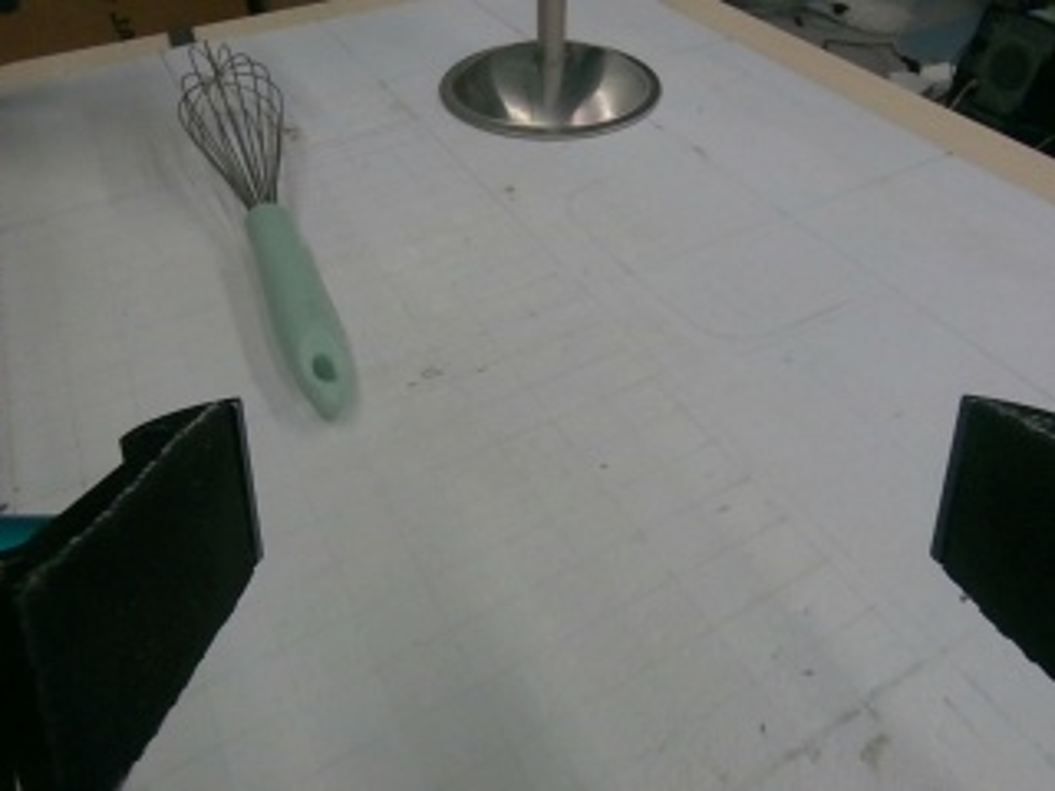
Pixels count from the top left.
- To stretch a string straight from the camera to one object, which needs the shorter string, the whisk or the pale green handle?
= the pale green handle
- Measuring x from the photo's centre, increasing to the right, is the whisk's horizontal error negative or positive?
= negative
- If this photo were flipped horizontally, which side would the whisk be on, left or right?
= right
